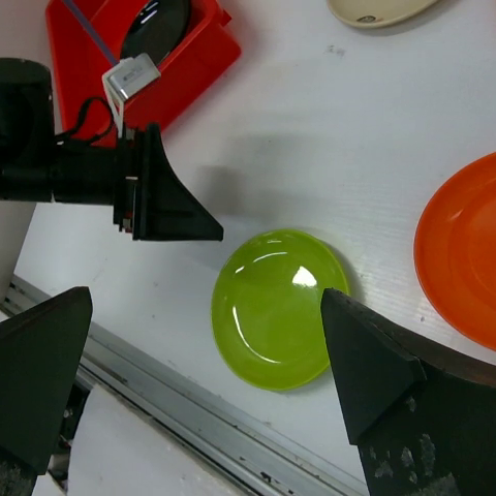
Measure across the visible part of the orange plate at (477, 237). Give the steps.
True span ≈ 13.3 cm
Edges: (477, 160), (477, 341)
Span in the image = 341 - 160 = 181 px
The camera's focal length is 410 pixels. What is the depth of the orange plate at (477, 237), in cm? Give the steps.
Depth = focal length · true span / span in the image = 410 · 13.3 / 181 = 30.1 cm
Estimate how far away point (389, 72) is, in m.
0.382
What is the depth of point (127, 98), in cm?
35.1
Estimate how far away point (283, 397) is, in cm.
37.2
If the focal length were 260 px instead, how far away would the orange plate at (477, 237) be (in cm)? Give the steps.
Depth = focal length · true span / span in the image = 260 · 13.3 / 181 = 19.1 cm
